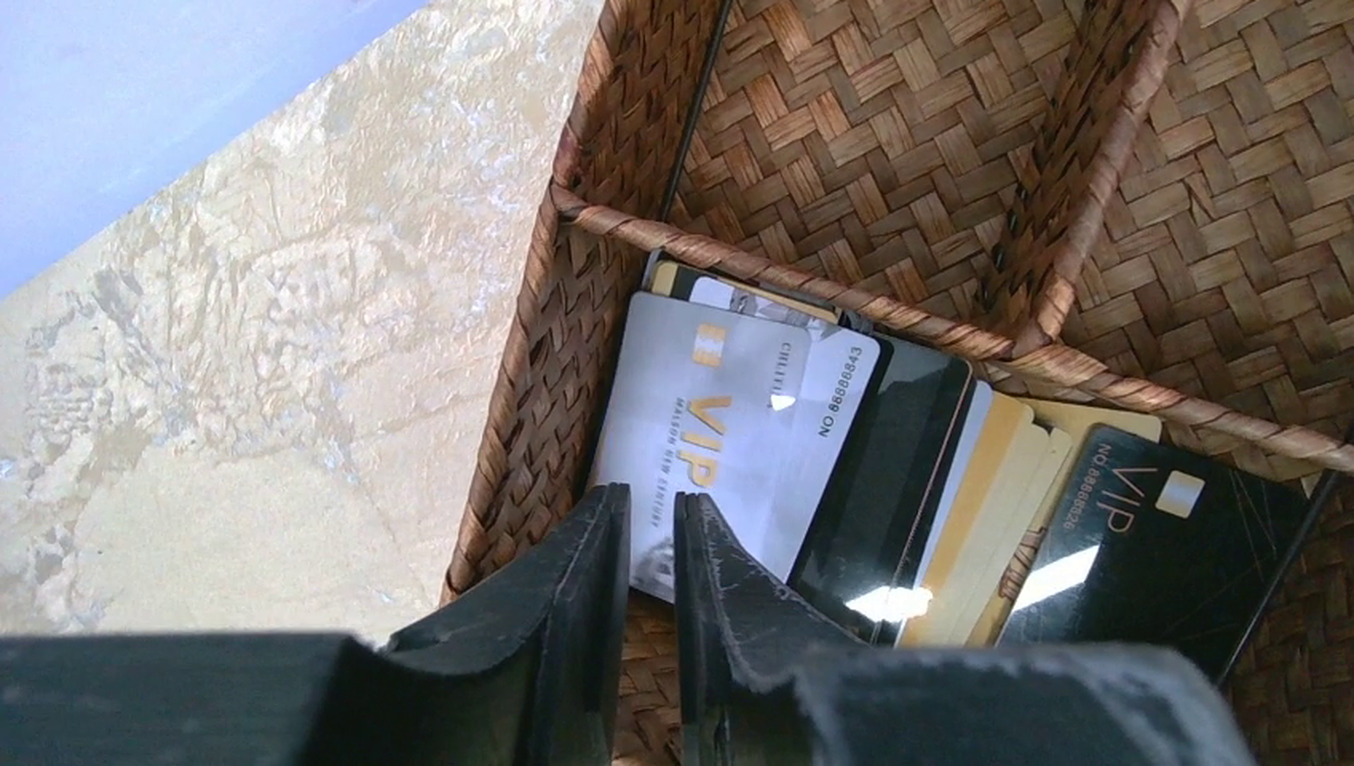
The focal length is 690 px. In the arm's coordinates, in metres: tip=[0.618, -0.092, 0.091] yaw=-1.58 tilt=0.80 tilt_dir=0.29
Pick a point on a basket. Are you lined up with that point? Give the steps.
Basket: at (928, 179)
Spot straight below the gripper: (705, 461)
Error right in the image ≈ 0.056 m
Error up in the image ≈ 0.079 m
Image right, in the arm's axes = (cos(yaw), sin(yaw)) = (cos(-1.58), sin(-1.58)) = (-0.009, -1.000)
Image up, in the arm's axes = (-sin(yaw), cos(yaw)) = (1.000, -0.009)
Move = error right * image right + error up * image up = 0.056 * (-0.009, -1.000) + 0.079 * (1.000, -0.009) = (0.078, -0.057) m
Target = tip + move = (0.618, -0.092) + (0.078, -0.057) = (0.696, -0.149) m
Length of the move = sqrt(0.078^2 + (-0.057)^2) = 0.097 m
Lined up (within 0.02 m)? 0.097 >= 0.02, so no
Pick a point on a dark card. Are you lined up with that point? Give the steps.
Dark card: at (1172, 530)
Spot straight below the gripper: (705, 461)
Error right in the image ≈ 0.122 m
Error up in the image ≈ -0.014 m
Image right, in the arm's axes = (cos(yaw), sin(yaw)) = (cos(-1.58), sin(-1.58)) = (-0.009, -1.000)
Image up, in the arm's axes = (-sin(yaw), cos(yaw)) = (1.000, -0.009)
Move = error right * image right + error up * image up = 0.122 * (-0.009, -1.000) + (-0.014) * (1.000, -0.009) = (-0.015, -0.122) m
Target = tip + move = (0.618, -0.092) + (-0.015, -0.122) = (0.603, -0.214) m
Length of the move = sqrt((-0.015)^2 + (-0.122)^2) = 0.123 m
Lined up (within 0.02 m)? 0.123 >= 0.02, so no
